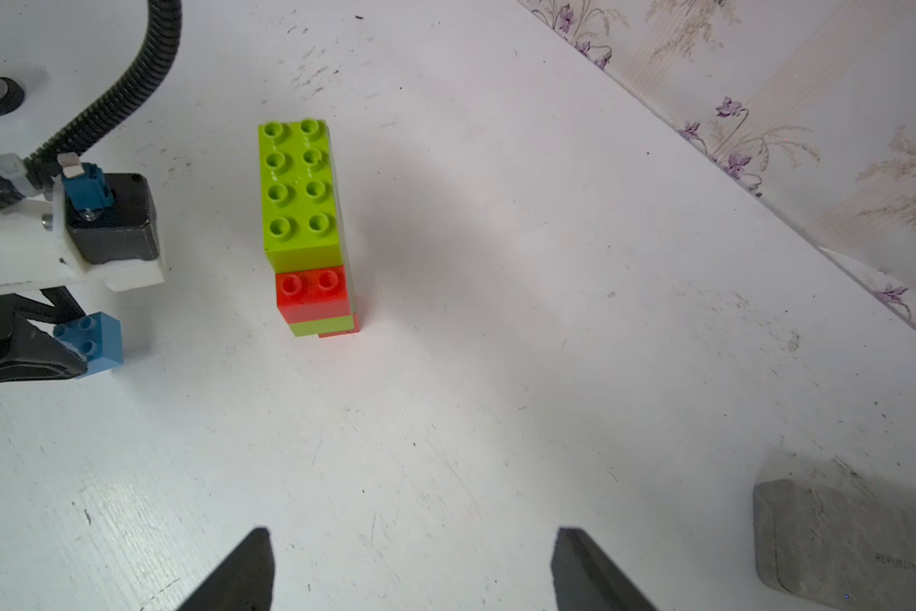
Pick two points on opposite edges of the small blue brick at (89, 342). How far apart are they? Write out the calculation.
True size ≈ 3.7 cm
Edges: (83, 317), (98, 372)
Size in the image = √((98 - 83)² + (372 - 317)²) = 57 px
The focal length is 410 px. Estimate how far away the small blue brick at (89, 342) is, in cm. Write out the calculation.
Distance = focal length × true size / size in the image = 410 × 3.7 / 57 = 26.6 cm
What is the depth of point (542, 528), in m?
0.28
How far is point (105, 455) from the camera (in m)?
0.28
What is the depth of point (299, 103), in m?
0.40
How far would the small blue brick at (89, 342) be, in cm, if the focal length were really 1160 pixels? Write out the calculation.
Distance = focal length × true size / size in the image = 1160 × 3.7 / 57 = 75.3 cm
